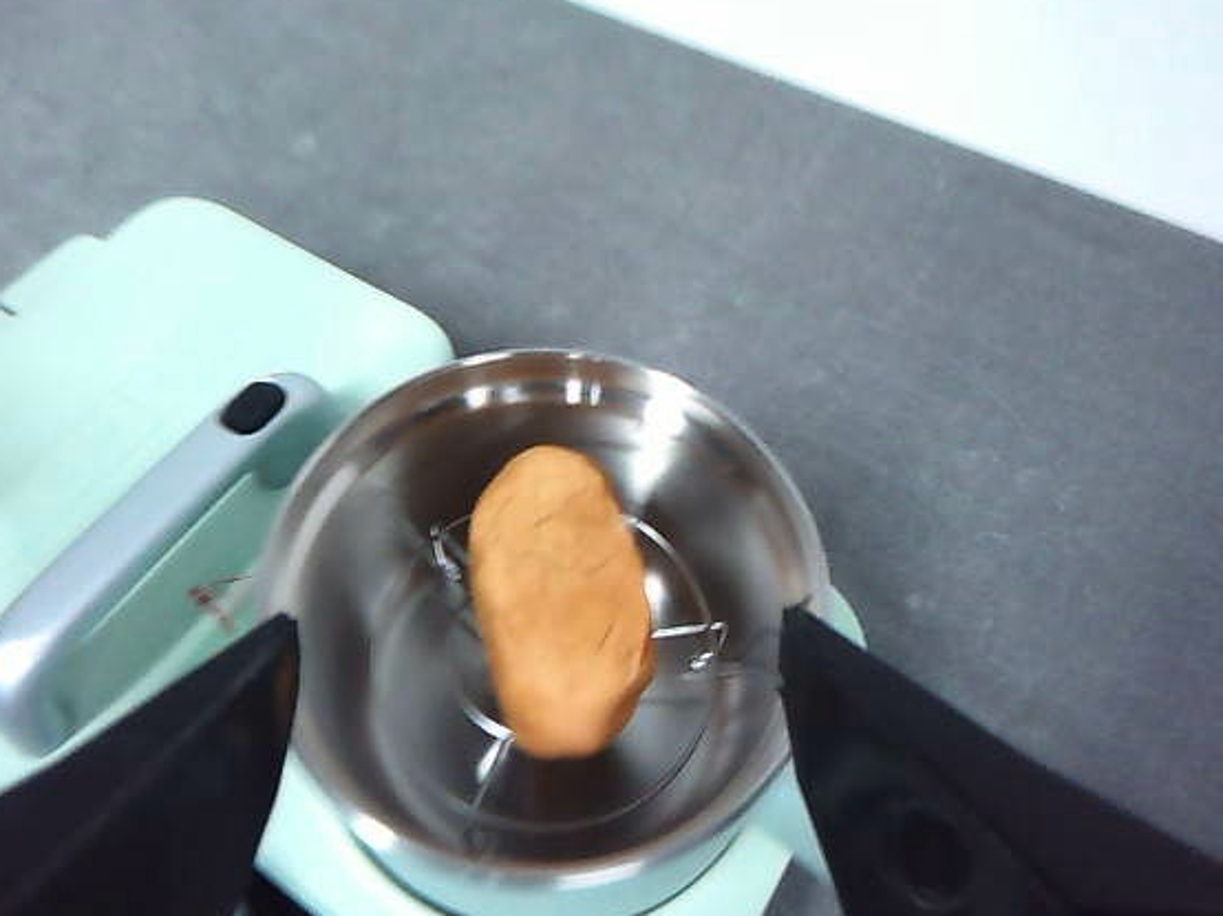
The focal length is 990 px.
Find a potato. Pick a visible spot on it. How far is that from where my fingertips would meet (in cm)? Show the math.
Where the fingertips would meet: at (542, 644), depth ≈ 12.3 cm
Potato: at (561, 597), depth ≈ 27.1 cm
Ahead = object depth - fingertip depth = 27.1 - 12.3 = 14.8 cm
Right of the fingertips ≈ 0.7 cm
Down from the fingertips ≈ 2.3 cm
Distance = √(ahead² + right² + down²) = √(14.8² + 0.7² + 2.3²) = 15.0 cm
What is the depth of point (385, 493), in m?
0.313
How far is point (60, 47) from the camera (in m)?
0.644
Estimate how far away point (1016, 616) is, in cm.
40.9
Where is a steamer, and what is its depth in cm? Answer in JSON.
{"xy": [696, 475], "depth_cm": 29.6}
